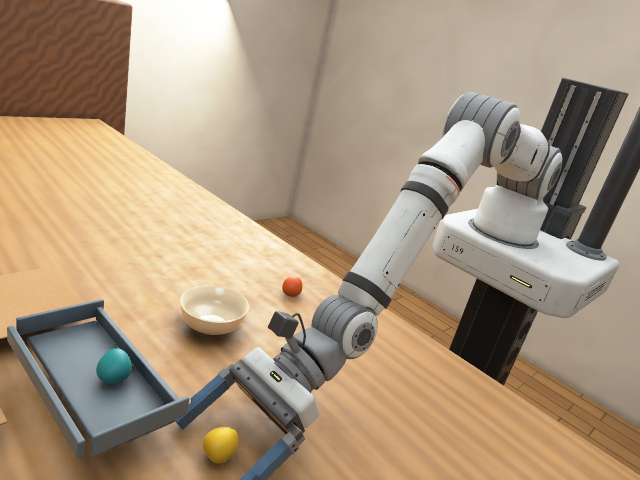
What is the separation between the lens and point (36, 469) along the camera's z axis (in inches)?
20.95

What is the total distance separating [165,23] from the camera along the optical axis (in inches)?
92.43

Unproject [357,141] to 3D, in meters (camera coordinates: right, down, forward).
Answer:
(0.224, -0.589, 3.011)

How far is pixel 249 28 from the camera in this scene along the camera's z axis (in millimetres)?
2669

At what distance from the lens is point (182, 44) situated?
244.9 centimetres

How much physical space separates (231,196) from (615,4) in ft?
7.017

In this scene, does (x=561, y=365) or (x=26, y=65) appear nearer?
(x=26, y=65)

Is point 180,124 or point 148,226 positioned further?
point 180,124

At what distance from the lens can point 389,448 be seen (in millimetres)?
670

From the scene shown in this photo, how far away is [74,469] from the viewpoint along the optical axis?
54.2 centimetres

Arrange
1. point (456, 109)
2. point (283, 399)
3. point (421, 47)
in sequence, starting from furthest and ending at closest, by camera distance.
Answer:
point (421, 47), point (456, 109), point (283, 399)

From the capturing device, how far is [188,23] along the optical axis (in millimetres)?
2425

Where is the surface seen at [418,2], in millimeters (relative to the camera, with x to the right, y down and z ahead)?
(510, -1229, 2604)

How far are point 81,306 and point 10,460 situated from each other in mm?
209

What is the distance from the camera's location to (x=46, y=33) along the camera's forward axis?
1.591 meters

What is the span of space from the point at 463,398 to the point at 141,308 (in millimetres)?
543

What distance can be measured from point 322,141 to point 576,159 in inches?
84.44

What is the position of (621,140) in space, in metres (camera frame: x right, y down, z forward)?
(1.231, -0.406, 2.056)

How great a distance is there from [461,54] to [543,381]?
1611mm

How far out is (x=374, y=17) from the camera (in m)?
2.804

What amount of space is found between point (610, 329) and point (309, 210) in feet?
6.176

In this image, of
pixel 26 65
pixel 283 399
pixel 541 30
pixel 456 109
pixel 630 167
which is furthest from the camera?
pixel 541 30

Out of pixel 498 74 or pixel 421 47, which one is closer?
pixel 498 74
